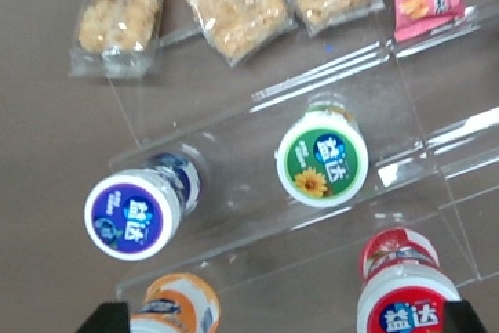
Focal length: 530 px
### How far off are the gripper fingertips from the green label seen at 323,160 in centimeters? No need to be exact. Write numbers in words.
Seventeen centimetres

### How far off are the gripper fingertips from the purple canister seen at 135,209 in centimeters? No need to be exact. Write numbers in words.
Twenty centimetres

